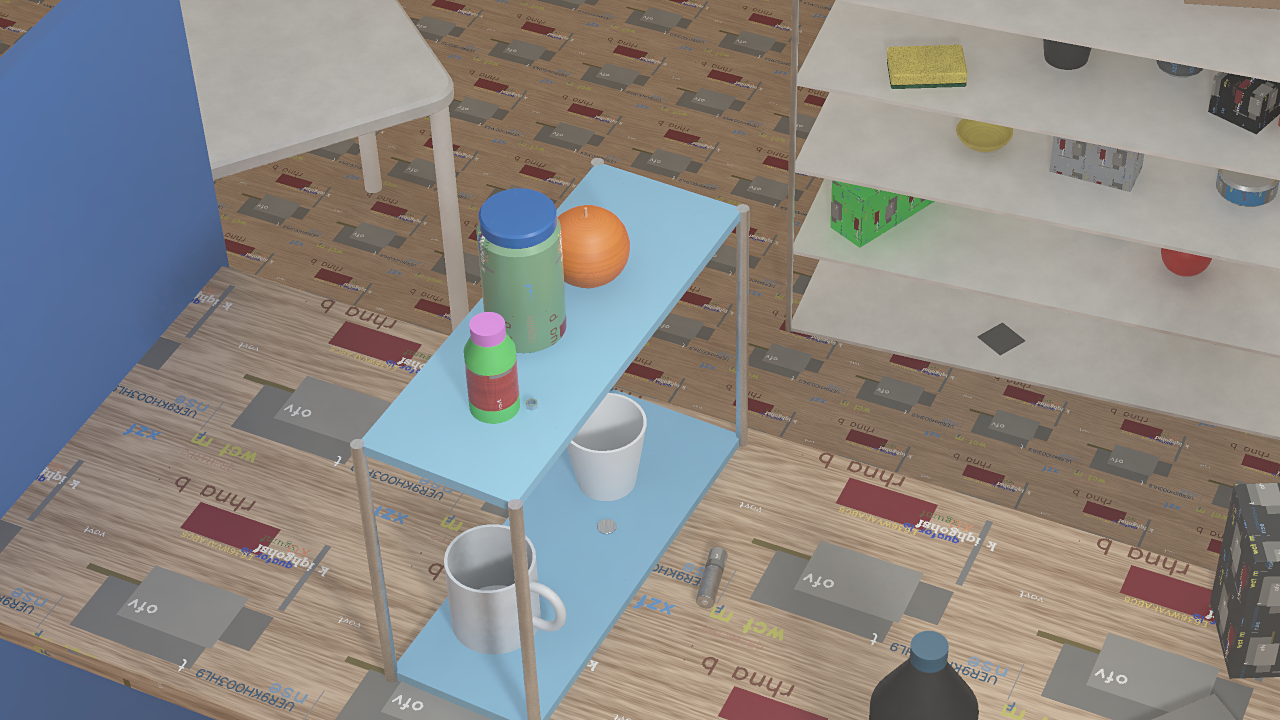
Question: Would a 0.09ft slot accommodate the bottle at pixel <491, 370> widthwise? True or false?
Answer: False.

